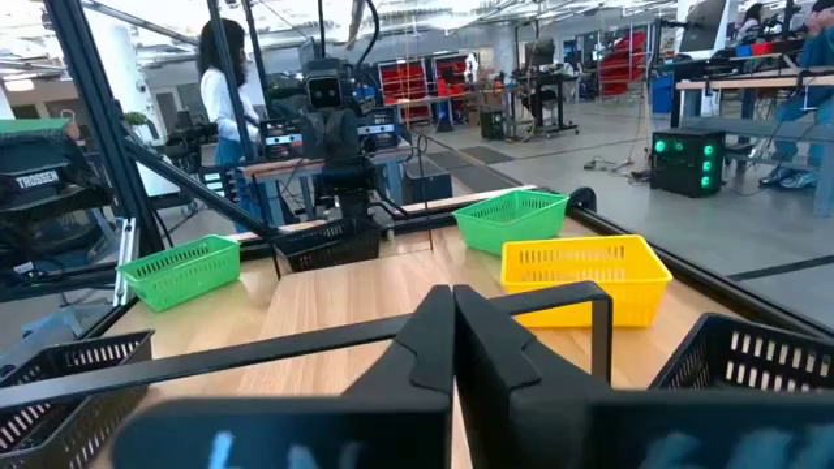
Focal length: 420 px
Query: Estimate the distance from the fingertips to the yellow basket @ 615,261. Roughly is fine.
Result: Approx. 43 cm.
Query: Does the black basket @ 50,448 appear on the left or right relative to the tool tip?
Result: Left.
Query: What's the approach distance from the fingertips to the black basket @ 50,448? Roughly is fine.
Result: Approx. 13 cm.
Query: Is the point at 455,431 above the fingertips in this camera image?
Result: No.
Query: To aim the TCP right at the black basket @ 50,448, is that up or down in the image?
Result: Down.
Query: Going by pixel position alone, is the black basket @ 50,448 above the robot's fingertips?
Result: No.
